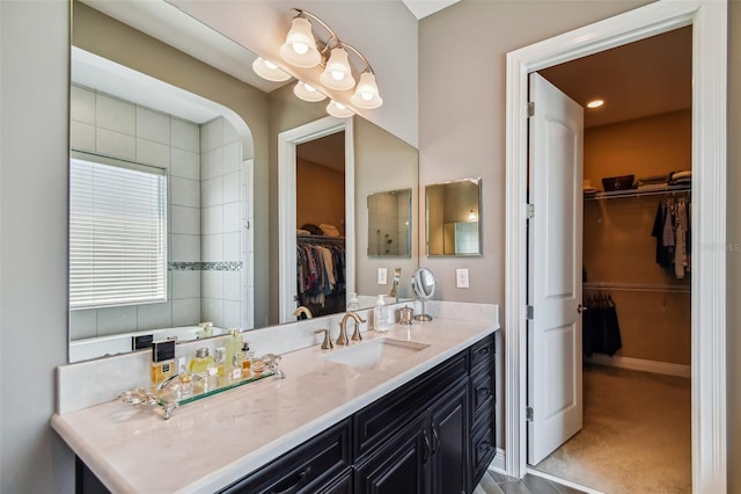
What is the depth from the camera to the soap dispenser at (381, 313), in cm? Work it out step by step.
Edge pixels: (381, 294), (381, 331)
True span parallel to the image plane ≈ 20.9 cm
Span in pixels = 331 - 294 = 37 px
Focal length ≈ 350 px
Distance = focal length * true span / span in pixels = 350 * 20.9 / 37 = 197.7 cm
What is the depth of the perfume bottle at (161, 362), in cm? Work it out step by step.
Edge pixels: (158, 341), (158, 385)
True span parallel to the image plane ≈ 13.1 cm
Span in pixels = 385 - 341 = 44 px
Distance = focal length * true span / span in pixels = 350 * 13.1 / 44 = 104.2 cm
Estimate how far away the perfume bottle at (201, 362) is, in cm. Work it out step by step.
Edge pixels: (200, 348), (200, 373)
True span parallel to the image plane ≈ 8.0 cm
Span in pixels = 373 - 348 = 25 px
Distance = focal length * true span / span in pixels = 350 * 8.0 / 25 = 112.0 cm
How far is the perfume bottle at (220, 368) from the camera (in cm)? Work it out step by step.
Edge pixels: (220, 346), (219, 385)
True span parallel to the image plane ≈ 12.8 cm
Span in pixels = sqrt((220 - 219)^2 + (385 - 346)^2) = 39 px
Distance = focal length * true span / span in pixels = 350 * 12.8 / 39 = 114.9 cm
